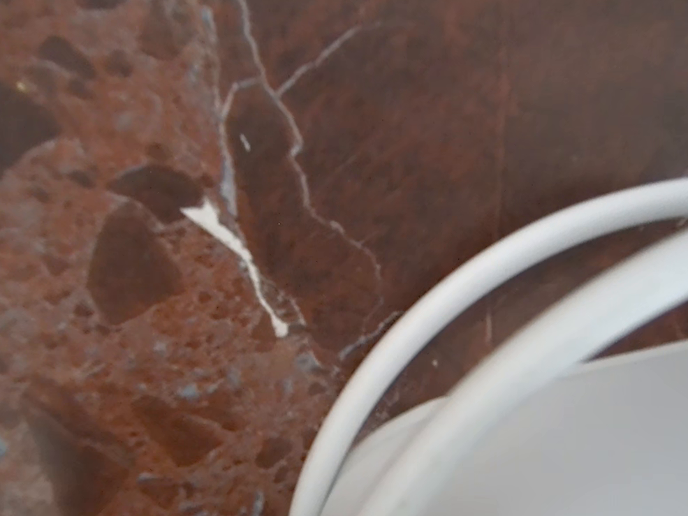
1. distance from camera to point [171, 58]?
7.2cm, roughly.
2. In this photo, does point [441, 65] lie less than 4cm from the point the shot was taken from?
No
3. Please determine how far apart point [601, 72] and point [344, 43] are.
Around 5.1cm, point to point.
